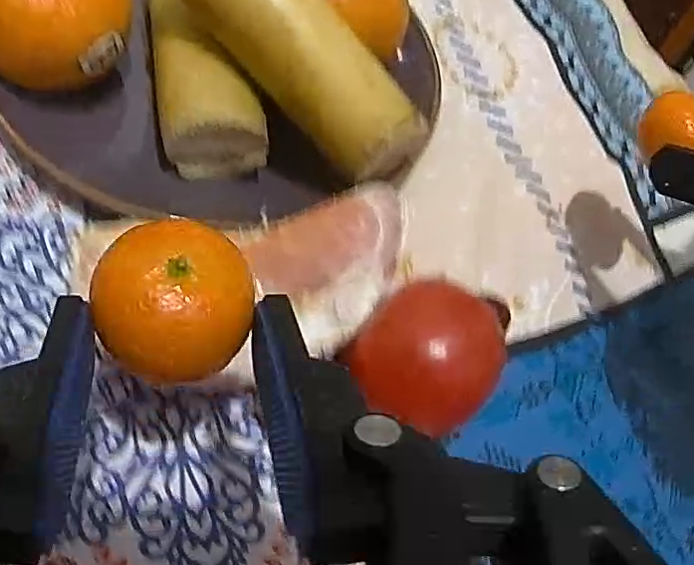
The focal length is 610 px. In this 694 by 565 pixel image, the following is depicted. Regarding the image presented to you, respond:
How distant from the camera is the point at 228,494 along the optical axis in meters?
0.168

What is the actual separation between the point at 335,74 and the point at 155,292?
10.4 centimetres

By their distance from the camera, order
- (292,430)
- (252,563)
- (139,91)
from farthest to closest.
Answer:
1. (139,91)
2. (252,563)
3. (292,430)

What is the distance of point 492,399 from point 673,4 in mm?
1936

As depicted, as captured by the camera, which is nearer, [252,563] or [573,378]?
[252,563]

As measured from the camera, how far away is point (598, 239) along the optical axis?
0.276 metres

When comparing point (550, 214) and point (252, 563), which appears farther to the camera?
point (550, 214)

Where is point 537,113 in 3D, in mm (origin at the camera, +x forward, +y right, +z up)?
(298, 101, 81)

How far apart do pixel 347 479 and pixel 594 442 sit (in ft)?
0.581

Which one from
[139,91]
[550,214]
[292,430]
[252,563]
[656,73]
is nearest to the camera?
[292,430]

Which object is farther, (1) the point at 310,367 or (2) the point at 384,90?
(2) the point at 384,90

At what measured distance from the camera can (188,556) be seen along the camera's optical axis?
153 mm

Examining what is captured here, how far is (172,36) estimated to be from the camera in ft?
0.646

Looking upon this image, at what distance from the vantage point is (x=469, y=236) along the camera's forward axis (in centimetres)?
24.4

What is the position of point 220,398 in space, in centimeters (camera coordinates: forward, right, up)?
(18.1, -3.7, -3.6)

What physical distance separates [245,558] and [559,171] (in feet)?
0.721

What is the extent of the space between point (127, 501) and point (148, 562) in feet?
0.061

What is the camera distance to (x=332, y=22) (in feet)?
0.601

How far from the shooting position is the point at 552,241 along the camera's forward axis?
0.862 feet

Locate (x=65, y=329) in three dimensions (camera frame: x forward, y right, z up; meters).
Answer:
(0.099, -0.048, -0.009)

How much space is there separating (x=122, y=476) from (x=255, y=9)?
143 millimetres

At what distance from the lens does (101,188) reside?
178 millimetres

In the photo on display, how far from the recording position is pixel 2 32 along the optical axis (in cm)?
16.5
